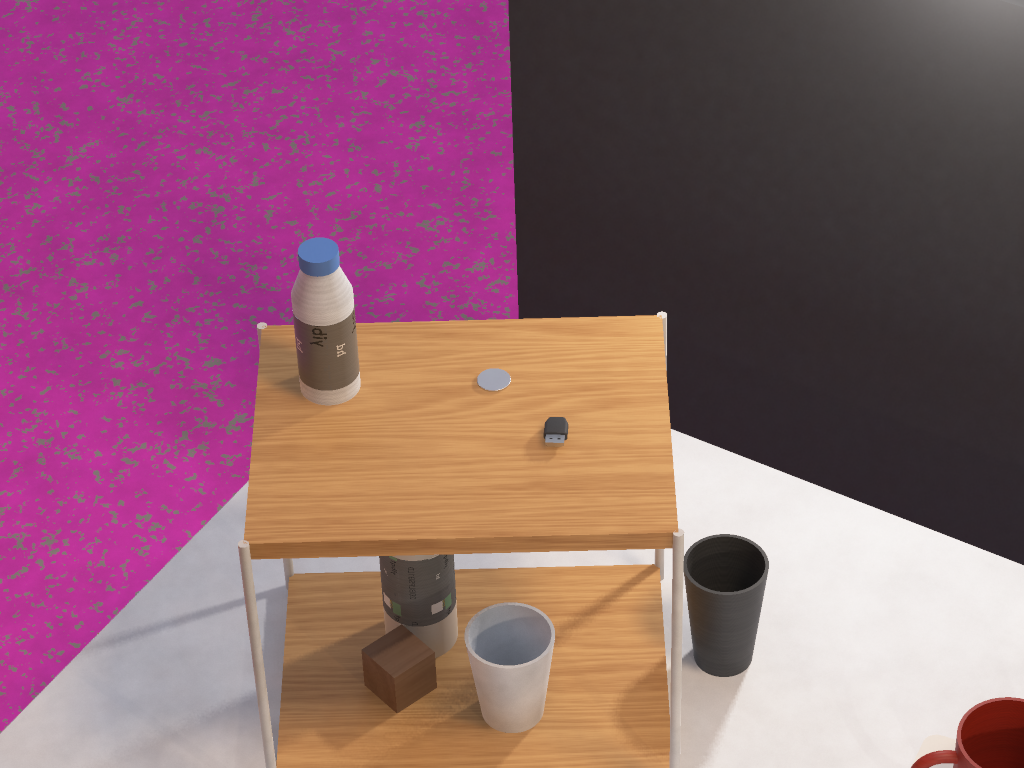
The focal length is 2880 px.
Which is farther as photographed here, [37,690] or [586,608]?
[37,690]

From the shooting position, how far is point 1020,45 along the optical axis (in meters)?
2.404

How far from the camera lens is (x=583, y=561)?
8.075 feet

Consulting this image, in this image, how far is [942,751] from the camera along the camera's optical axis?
219.0cm

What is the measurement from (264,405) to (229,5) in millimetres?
2206

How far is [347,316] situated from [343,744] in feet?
1.218

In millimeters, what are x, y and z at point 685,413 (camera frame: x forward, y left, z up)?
(2899, -175, -30)

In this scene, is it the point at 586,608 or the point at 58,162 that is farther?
the point at 58,162

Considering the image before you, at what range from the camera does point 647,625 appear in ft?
7.810

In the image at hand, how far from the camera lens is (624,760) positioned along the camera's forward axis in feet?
7.451

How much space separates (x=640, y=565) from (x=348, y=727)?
0.298 meters

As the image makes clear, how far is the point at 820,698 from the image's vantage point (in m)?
2.336

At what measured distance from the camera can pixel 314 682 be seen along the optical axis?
2342 millimetres

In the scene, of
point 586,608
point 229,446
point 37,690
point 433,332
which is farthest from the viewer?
point 229,446

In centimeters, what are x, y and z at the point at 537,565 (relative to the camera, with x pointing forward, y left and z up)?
(245.9, -2.2, -15.5)

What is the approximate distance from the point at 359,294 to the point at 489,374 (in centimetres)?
159.7

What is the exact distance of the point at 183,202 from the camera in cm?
394.2
